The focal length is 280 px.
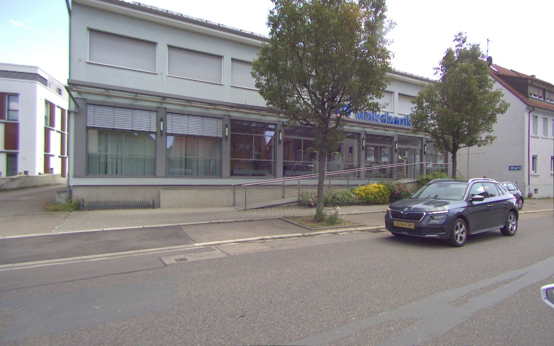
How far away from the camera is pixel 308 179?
52.6ft

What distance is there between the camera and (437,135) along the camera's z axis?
13.4m

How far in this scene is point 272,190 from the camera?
568 inches

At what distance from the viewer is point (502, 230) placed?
26.9ft

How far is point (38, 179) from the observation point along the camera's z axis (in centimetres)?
2094

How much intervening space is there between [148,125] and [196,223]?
5.81 m

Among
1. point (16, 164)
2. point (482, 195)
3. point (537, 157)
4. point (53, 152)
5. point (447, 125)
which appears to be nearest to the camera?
point (482, 195)

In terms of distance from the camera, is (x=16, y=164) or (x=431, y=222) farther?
(x=16, y=164)

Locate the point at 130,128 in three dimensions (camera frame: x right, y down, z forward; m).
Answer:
(-6.20, -1.88, 11.88)

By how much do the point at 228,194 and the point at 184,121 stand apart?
3.78 metres

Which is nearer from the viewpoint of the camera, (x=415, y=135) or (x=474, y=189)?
(x=474, y=189)

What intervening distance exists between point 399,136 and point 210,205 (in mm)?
15213

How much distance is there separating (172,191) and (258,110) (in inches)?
224

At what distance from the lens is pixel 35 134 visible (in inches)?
1188

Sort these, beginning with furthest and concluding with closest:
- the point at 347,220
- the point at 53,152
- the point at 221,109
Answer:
1. the point at 53,152
2. the point at 221,109
3. the point at 347,220

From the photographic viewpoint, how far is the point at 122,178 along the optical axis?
11806mm

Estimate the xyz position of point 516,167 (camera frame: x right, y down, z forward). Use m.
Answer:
(18.04, -0.56, 21.54)

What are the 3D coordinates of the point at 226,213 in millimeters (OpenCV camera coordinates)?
(-1926, 1360, 10397)

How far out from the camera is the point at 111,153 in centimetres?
1198

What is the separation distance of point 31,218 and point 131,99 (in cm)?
560

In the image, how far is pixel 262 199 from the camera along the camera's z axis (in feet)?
45.7

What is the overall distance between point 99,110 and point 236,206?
6.64 m

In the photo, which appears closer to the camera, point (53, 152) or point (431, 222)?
point (431, 222)
